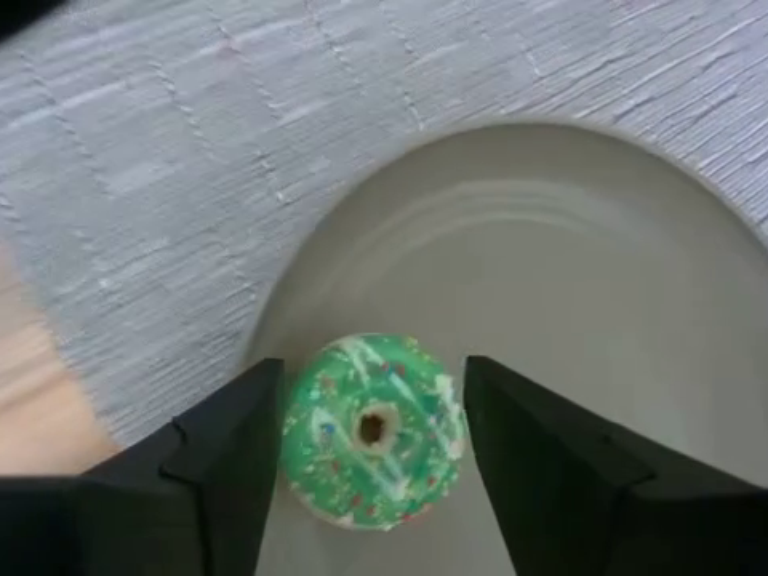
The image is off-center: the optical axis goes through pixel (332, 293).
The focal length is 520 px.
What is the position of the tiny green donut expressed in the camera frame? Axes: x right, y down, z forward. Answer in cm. (1.1, 3.3, 13.1)
